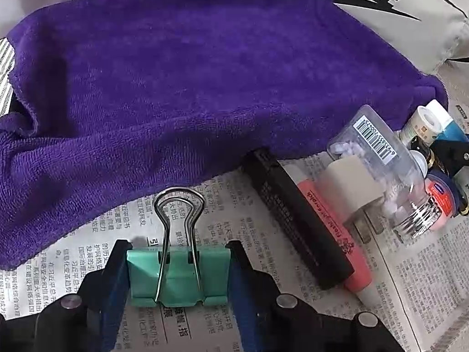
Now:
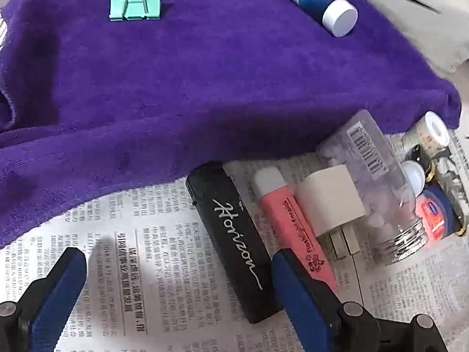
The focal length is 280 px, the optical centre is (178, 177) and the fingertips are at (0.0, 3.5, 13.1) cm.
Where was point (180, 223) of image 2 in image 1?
[212, 224]
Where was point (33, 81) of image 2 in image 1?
[51, 96]
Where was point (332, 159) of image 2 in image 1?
[343, 154]
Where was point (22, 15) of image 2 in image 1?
[33, 36]
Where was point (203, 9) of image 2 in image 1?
[205, 32]
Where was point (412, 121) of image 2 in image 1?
[407, 117]
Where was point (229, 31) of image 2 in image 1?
[233, 50]
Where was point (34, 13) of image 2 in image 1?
[43, 36]
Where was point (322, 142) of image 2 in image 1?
[331, 139]
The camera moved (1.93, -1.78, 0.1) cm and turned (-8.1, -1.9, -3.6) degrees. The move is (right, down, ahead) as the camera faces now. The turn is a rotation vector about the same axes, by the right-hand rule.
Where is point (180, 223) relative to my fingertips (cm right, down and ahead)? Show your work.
In image 1: (212, 224)
Lens distortion: small
Without the rotation = (212, 224) rotated by (8.1, 1.9, 3.6) degrees = (219, 186)
Disparity in x = 219 - 180 = 39 px
Pixels from centre = 219 - 178 = 41 px
Depth = (focal length * move right - pixels from centre * move ahead) / disparity = (280 * 1.93 - 41 * 0.1) / 39 = (540.4 - 4.1) / 39 = 536.3 / 39 = 13.8 cm
Right of the camera = (x - centre x) * depth / focal length = (180 - 178) * 13.8 / 280 = 0.1 cm
Down from the camera = (y - centre y) * depth / focal length = (223 - 177) * 13.8 / 280 = 2.3 cm
Offset = (right, down, depth) - fingertips = (0.1, 2.3, 13.8) - (0.0, 3.5, 13.1) = (0.1, -1.2, 0.7) cm
Between the fingers? maybe
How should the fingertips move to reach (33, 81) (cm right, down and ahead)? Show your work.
In image 1: (51, 96)
Lens distortion: too large to triangulate
Depth: about 15.5 cm
Right of the camera: about -9.3 cm
Down from the camera: about -6.2 cm
Offset = (right, down, depth) - fingertips = (-9.3, -6.2, 15.5) - (0.0, 3.5, 13.1) = (-9.3, -9.7, 2.4) cm
Between the fingers? no
